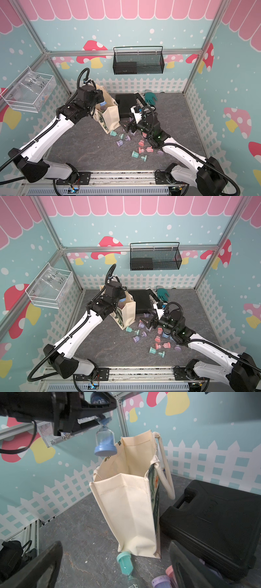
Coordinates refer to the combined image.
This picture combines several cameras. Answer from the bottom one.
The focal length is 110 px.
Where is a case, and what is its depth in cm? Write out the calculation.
Position in the image: (216, 514)
Endpoints: (202, 559), (221, 486)
Size in pixels = sqrt((221 - 202)**2 + (559 - 486)**2) = 75 px
True size ~ 20.3 cm
Depth = focal length * true size / size in pixels = 110 * 20.3 / 75 = 29.8 cm
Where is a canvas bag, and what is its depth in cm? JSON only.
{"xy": [124, 510], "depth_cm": 26.8}
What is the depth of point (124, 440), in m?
0.40
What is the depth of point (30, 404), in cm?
16.5
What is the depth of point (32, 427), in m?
0.50
